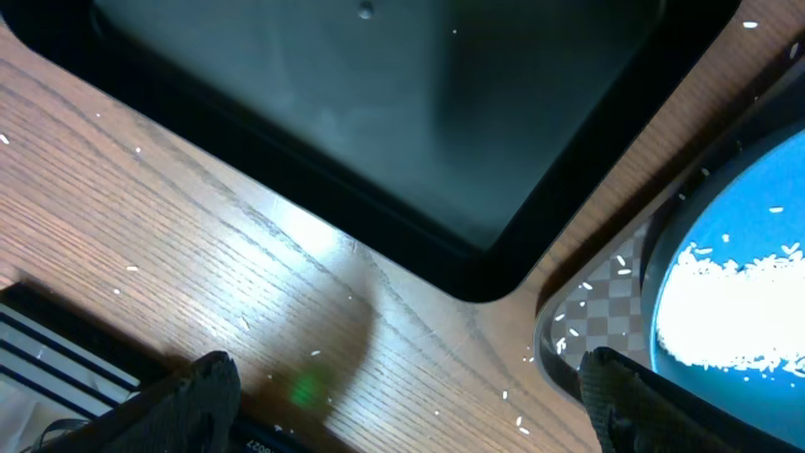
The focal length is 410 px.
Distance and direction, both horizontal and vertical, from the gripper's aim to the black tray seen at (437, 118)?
Correction is 1.7 cm right and 2.9 cm up.
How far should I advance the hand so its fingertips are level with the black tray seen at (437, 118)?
About 14.8 cm, forward only.
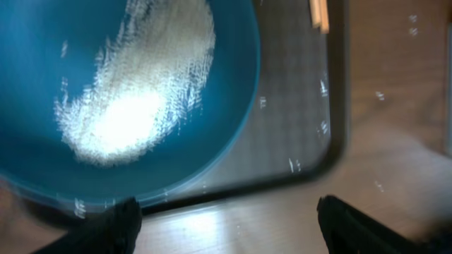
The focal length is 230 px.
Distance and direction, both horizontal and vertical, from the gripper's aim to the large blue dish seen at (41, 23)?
Correction is 13.7 cm left and 6.7 cm up.
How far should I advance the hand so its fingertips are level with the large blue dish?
About 11.4 cm, forward only.
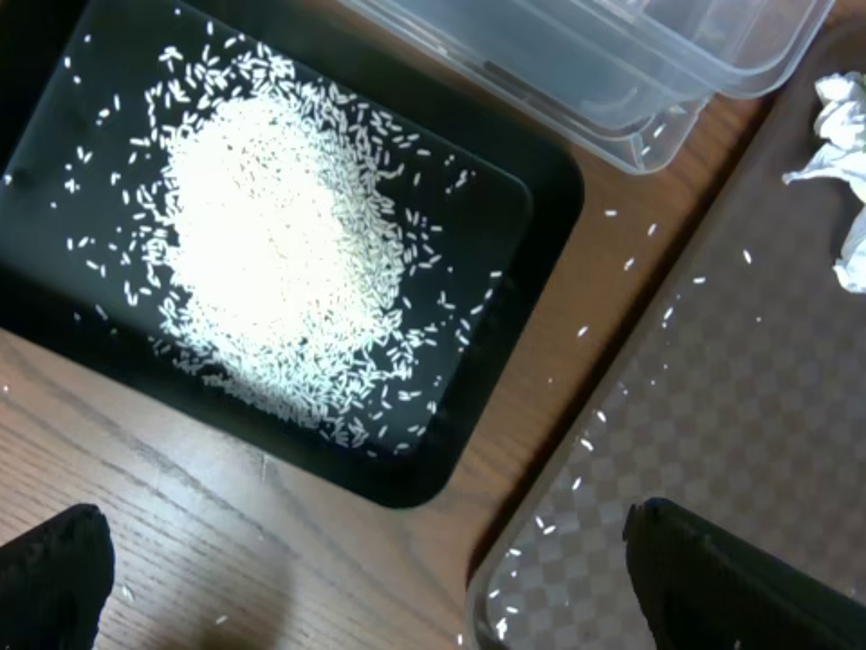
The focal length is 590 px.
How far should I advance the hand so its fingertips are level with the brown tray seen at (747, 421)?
About 19.5 cm, forward only.
